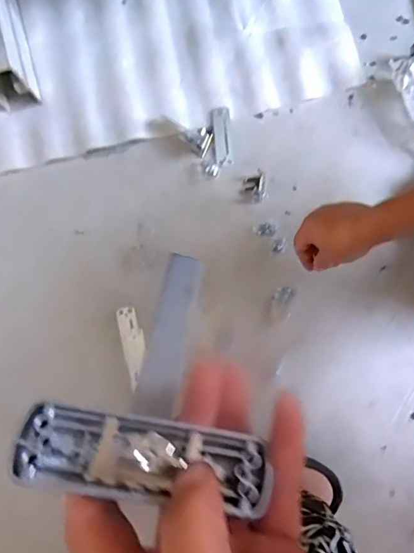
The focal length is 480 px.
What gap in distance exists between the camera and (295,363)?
71.3cm

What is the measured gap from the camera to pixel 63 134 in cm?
80.0

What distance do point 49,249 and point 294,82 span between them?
47.6 centimetres

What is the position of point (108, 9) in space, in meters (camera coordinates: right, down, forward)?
(-0.164, -0.456, 0.846)

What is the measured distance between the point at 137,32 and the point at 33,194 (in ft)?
1.046

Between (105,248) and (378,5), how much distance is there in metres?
0.614

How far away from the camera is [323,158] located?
30.08 inches

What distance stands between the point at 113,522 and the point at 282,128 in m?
0.695

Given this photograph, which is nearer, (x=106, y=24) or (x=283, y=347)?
(x=283, y=347)

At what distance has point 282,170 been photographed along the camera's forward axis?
0.763 meters

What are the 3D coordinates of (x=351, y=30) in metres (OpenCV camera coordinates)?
(0.249, -0.421, 0.797)

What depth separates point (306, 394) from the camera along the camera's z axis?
706mm

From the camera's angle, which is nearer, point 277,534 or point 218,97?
point 277,534

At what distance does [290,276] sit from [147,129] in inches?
12.74

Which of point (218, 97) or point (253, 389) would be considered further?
point (218, 97)

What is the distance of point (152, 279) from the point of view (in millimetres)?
752

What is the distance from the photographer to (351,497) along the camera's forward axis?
669 millimetres

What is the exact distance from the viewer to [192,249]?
0.750 metres

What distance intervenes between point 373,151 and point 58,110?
0.514 m

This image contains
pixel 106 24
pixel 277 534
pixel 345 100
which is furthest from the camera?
pixel 106 24

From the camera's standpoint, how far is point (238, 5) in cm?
81.1

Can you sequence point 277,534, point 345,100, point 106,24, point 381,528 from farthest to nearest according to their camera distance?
point 106,24
point 345,100
point 381,528
point 277,534

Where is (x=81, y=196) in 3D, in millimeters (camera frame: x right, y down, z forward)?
(-192, -124, 781)
